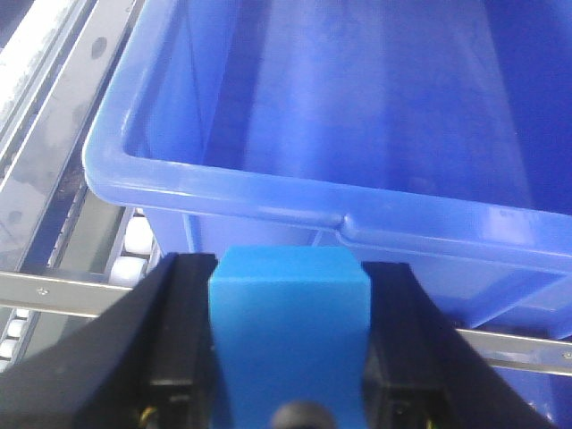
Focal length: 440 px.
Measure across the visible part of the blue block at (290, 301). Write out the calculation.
True size ≈ 3.7 cm
Opposite edges: (290, 247), (290, 402)
Apparent size = 402 - 247 = 155 px
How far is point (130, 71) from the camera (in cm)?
21.2
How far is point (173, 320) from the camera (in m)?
0.09
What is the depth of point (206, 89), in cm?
36.0
